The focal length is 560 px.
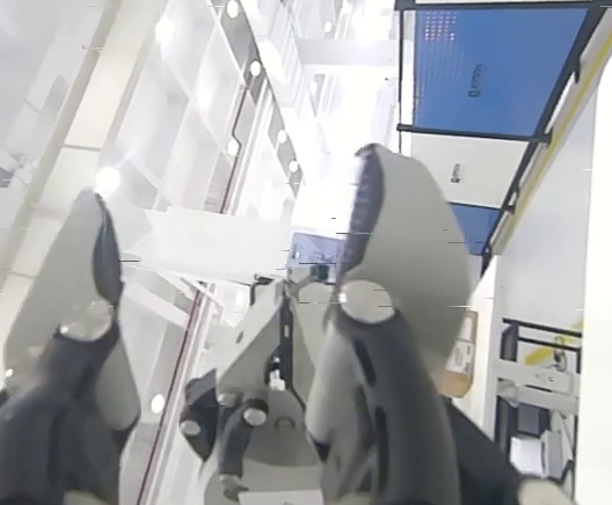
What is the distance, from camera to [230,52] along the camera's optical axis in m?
8.811

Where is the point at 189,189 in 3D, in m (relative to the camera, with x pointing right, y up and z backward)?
(-1.939, 1.075, -8.525)

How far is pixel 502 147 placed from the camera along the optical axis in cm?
395.3

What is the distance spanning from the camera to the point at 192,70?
8214mm

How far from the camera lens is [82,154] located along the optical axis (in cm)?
664.6

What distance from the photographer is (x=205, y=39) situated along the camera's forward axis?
831.6 cm

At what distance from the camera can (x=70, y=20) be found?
6.973 m

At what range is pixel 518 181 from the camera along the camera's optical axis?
14.073 feet

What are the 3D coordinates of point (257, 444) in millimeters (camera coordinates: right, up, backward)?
(-19, -73, -208)

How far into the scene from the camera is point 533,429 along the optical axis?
3.012 m

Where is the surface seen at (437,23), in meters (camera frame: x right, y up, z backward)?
(0.754, 1.336, -3.050)

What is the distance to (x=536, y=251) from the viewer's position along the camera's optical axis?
3.713 metres
